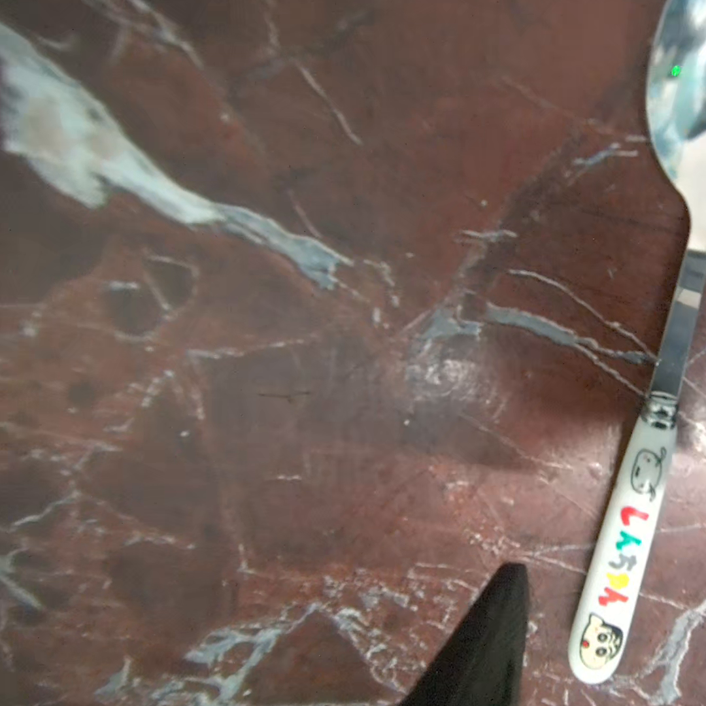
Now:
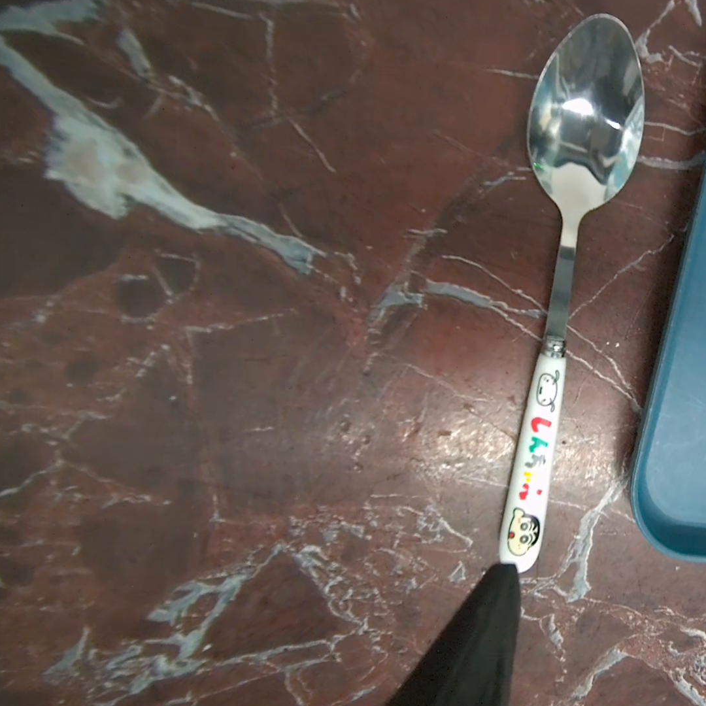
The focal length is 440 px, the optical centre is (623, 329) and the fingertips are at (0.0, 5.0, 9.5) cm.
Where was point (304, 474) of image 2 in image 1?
[339, 532]
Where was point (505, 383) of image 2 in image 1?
[588, 445]
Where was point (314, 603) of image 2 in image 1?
[355, 666]
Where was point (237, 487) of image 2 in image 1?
[264, 538]
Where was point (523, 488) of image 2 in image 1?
[604, 592]
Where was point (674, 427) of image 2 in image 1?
out of view
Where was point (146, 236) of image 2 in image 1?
[131, 233]
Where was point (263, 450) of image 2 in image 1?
[290, 501]
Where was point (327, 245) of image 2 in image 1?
[353, 250]
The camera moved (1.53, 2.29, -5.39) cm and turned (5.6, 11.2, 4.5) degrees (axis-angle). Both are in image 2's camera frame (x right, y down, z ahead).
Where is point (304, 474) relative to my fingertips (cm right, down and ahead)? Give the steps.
In image 1: (339, 532)
Lens distortion: small
Without the rotation = (339, 532) rotated by (-5.6, -11.2, -4.5) degrees = (198, 659)
Shift in y = 659 - 474 = 185 px
Pixels from centre = 659 - 329 = 330 px
Depth = (focal length * move down - pixels from centre * move ahead) / shift = (440 * 2.29 - 330 * (-5.39)) / 185 = (1007.6 - (-1778.7)) / 185 = 2786.3 / 185 = 15.1 cm
Right of the camera ≈ -11.0 cm
Down from the camera ≈ 4.7 cm
From the fingertips = (right, down, depth) - fingertips = (-11.0, 4.7, 15.1) - (0.0, 5.0, 9.5) = (-11.0, -0.3, 5.6) cm
Between the fingers? no
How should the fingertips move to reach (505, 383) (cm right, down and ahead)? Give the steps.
In image 1: (588, 445)
Lens distortion: small
Without the rotation = (588, 445) rotated by (-5.6, -11.2, -4.5) degrees = (508, 503)
Shift in y = 503 - 383 = 120 px
Pixels from centre = 503 - 329 = 174 px
Depth = (focal length * move down - pixels from centre * move ahead) / shift = (440 * 2.29 - 174 * (-5.39)) / 120 = (1007.6 - (-937.86)) / 120 = 1945.46 / 120 = 16.2 cm
Right of the camera ≈ -4.3 cm
Down from the camera ≈ 1.8 cm
From the fingertips = (right, down, depth) - fingertips = (-4.3, 1.8, 16.2) - (0.0, 5.0, 9.5) = (-4.3, -3.2, 6.7) cm
Between the fingers? no
